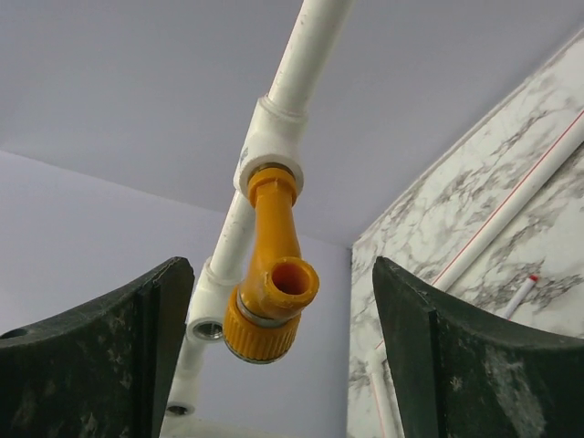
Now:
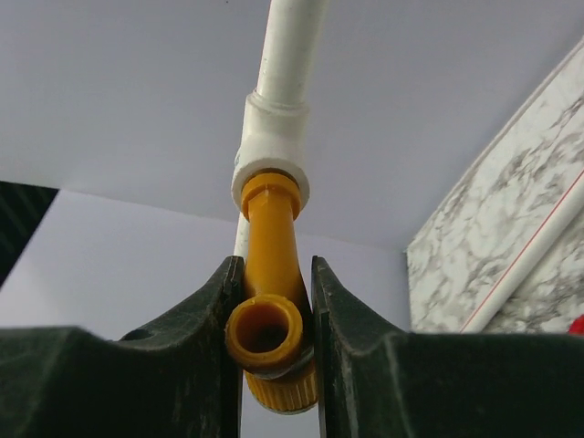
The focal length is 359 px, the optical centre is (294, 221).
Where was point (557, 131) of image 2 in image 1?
[496, 159]
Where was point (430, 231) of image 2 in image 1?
[376, 232]
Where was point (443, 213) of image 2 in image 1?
[390, 217]
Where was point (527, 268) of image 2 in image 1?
[459, 276]
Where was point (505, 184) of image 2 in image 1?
[448, 199]
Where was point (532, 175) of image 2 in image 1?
[471, 194]
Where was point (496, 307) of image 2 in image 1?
hidden
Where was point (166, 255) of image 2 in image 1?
[114, 232]
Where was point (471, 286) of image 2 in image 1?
hidden
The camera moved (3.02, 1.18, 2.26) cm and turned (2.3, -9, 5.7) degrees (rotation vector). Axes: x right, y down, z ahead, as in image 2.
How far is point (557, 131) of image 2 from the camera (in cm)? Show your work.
In image 1: (496, 159)
Lens distortion: small
Without the rotation = (496, 159) rotated by (-2.3, 9, -5.7) degrees = (568, 143)
Parallax in y = 143 - 131 = 12 px
Pixels from centre = 143 - 221 = -78 px
Depth = (focal length * move down - pixels from centre * move ahead) / parallax = (359 * 1.18 - (-78) * 2.26) / 12 = (423.62 - (-176.28)) / 12 = 599.9 / 12 = 50.0 cm
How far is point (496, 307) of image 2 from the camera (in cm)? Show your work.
In image 1: hidden, so can't triangulate
Depth ≈ 52.4 cm
